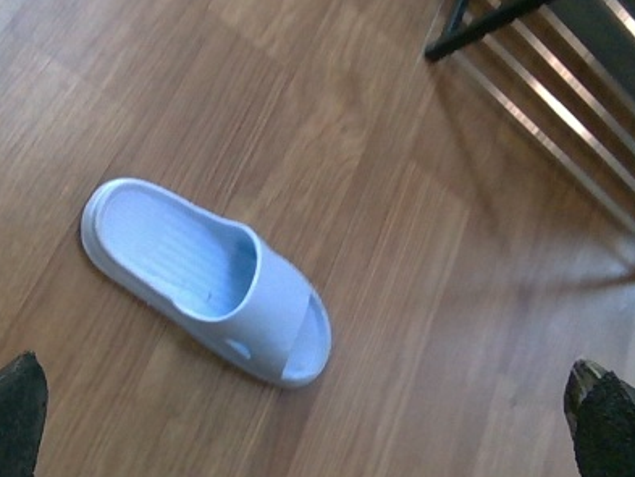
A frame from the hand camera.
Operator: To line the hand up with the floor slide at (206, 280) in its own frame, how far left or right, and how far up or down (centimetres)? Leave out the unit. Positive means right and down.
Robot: [-3.9, 22.7]
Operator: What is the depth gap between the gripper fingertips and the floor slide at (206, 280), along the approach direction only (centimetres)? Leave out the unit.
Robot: 37.0
